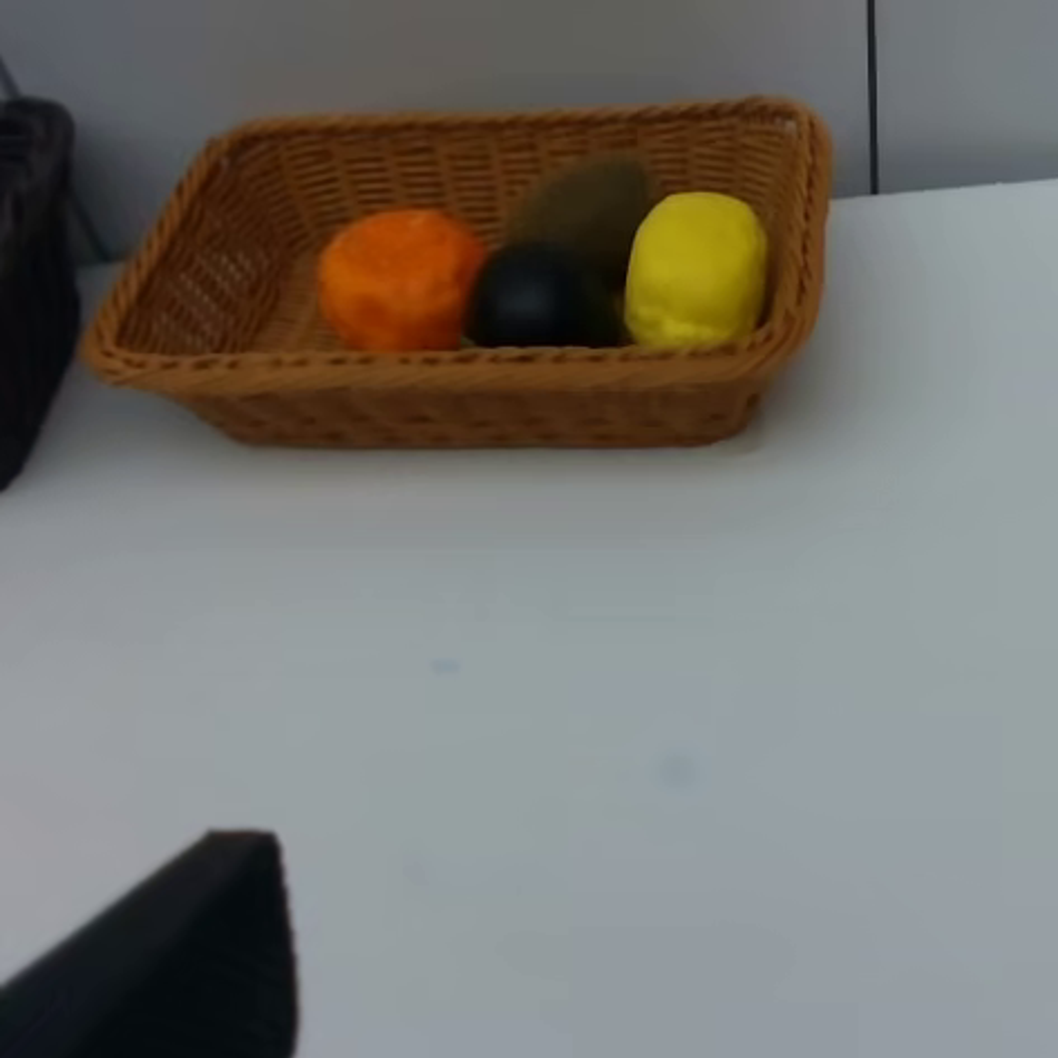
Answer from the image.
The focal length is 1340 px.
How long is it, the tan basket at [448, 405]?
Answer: It's about 29.2 cm long.
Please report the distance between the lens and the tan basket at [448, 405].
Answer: Around 53.6 cm.
